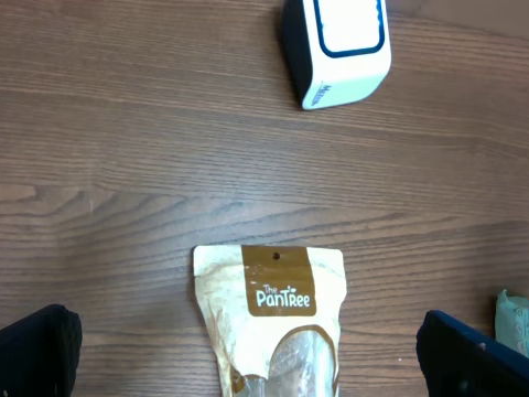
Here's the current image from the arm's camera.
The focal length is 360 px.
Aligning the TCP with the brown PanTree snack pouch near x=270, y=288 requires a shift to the right.
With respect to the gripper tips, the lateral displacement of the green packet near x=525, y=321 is two hundred ninety millimetres to the right.
